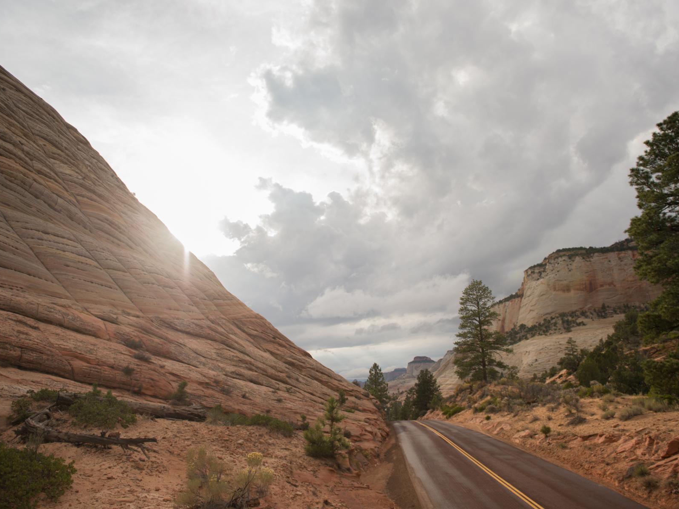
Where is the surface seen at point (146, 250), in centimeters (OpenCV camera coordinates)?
(-1909, -34, 3306)

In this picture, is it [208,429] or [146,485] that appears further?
[208,429]

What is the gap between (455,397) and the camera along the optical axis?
47.8 m

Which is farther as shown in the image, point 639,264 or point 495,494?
point 639,264

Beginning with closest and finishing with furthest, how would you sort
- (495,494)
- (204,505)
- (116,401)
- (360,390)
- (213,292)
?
(204,505), (495,494), (116,401), (213,292), (360,390)

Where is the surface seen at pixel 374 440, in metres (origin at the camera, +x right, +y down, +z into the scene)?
(2.62, 13.87, 24.28)

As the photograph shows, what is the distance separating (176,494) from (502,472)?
12150mm

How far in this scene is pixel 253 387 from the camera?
934 inches

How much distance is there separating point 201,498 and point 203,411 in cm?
921

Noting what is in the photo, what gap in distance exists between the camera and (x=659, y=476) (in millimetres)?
10084

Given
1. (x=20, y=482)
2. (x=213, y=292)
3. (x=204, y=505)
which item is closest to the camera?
(x=20, y=482)

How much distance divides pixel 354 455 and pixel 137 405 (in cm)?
1156

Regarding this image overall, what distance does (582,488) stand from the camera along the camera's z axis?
10871mm

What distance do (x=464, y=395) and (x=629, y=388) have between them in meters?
26.4

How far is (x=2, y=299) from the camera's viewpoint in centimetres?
1675

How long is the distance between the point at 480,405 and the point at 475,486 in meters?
23.9

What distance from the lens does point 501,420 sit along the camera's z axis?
24.5 m

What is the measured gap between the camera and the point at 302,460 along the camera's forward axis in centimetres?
1480

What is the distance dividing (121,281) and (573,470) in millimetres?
30064

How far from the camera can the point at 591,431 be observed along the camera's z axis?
15.0 metres

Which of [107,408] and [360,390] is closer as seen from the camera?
[107,408]

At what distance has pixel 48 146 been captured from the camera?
31.3 m

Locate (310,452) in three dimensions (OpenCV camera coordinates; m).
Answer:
(-1.37, 9.57, 15.82)
